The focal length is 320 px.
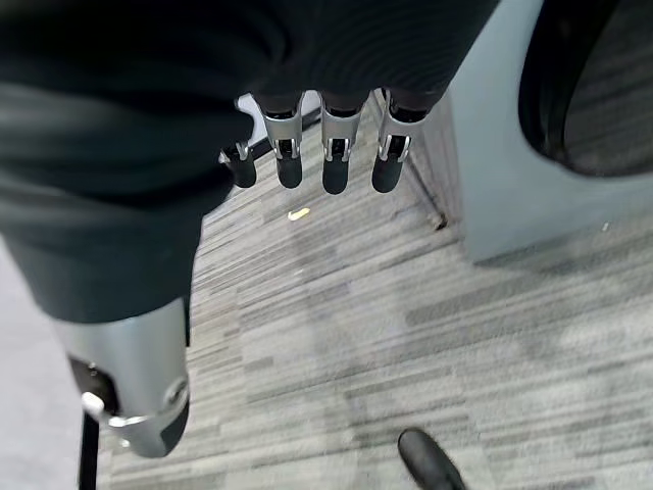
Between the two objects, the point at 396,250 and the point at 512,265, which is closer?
the point at 512,265

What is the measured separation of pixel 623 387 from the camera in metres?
0.44

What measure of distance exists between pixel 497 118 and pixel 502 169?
0.255 ft

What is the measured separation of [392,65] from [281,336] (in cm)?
68.9

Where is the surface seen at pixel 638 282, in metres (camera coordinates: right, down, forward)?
(0.475, 0.032, 0.462)

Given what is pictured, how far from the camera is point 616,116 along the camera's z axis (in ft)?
0.92

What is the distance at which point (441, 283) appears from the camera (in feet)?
1.93

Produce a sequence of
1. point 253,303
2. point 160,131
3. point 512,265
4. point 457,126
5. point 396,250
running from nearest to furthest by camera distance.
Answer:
point 160,131 → point 457,126 → point 512,265 → point 396,250 → point 253,303

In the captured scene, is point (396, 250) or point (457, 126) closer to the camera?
point (457, 126)

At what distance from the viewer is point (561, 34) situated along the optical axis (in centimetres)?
22.2

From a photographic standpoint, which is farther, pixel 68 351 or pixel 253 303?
pixel 253 303

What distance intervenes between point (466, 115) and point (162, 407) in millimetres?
321

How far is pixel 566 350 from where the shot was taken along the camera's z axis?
478mm

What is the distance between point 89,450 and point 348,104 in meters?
1.16

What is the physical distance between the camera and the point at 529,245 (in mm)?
540

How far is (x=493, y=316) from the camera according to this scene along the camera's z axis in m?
0.53

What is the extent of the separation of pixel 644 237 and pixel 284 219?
26.34 inches

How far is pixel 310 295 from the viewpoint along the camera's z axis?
720mm

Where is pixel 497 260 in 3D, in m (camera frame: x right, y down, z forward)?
(0.321, 0.001, 0.555)

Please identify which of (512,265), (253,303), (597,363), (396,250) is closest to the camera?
(597,363)

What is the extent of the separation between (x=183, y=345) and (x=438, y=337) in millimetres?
554

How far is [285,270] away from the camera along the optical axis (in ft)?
2.55

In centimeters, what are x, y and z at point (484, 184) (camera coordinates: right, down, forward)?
(20.2, -8.9, 37.6)
